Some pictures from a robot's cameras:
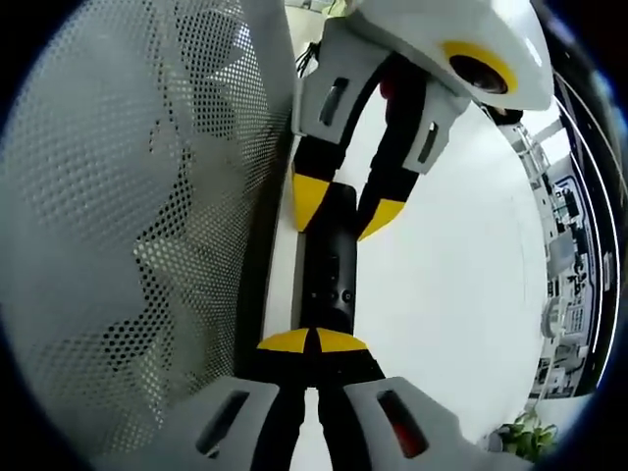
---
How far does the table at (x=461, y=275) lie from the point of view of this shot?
Roughly 0.20 m from the viewpoint.

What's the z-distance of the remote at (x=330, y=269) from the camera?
Roughly 0.14 m.

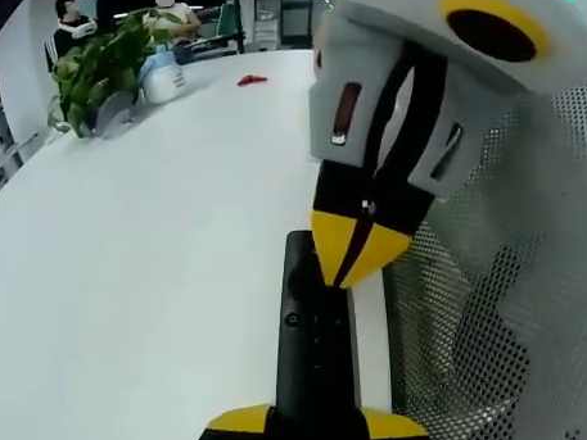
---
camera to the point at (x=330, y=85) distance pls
0.10 m.

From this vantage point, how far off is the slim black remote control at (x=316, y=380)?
Its depth is about 0.12 m.

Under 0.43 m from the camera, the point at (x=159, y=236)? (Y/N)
Y.

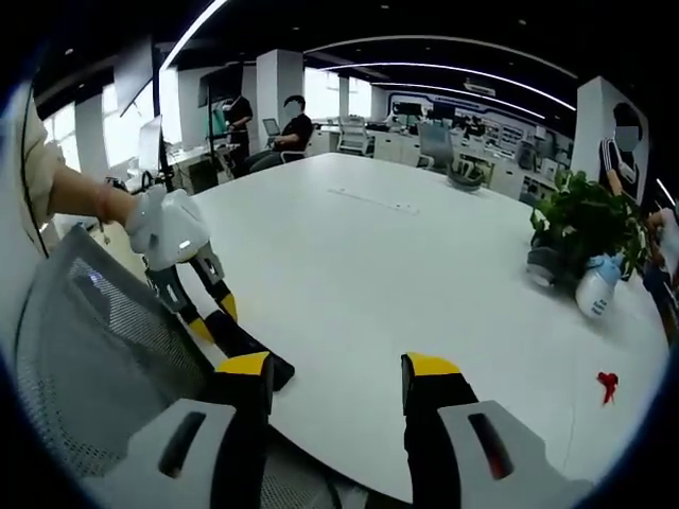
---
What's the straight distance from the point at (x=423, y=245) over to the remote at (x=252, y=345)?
About 0.39 m apart.

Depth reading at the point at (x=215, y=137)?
I'd estimate 1.61 m.

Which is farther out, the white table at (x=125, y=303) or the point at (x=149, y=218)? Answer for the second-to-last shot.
The point at (x=149, y=218) is the more distant one.

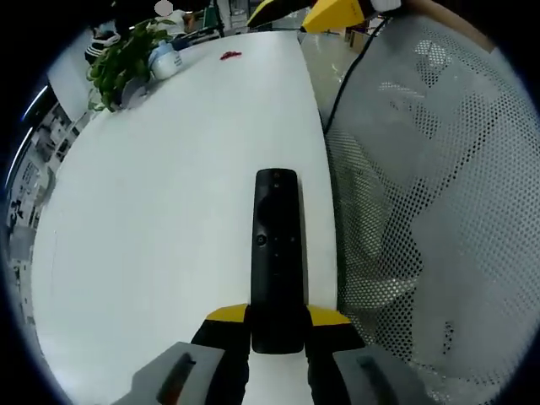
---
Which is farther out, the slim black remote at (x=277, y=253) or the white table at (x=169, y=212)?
The white table, I'd say.

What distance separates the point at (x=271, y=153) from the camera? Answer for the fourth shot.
That's 0.19 m.

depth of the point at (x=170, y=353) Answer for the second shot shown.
Roughly 0.14 m from the viewpoint.

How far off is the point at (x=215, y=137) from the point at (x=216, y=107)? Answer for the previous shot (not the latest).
Somewhere around 0.30 m.

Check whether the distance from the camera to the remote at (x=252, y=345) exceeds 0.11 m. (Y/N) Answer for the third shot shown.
Y.

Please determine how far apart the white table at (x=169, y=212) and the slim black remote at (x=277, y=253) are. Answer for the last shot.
About 0.13 m.

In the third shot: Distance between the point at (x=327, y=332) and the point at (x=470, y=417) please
0.25 m or so.

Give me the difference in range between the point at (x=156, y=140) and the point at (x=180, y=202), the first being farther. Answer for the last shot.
0.05 m behind.

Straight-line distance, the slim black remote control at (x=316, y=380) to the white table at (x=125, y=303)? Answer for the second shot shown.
About 0.15 m apart.

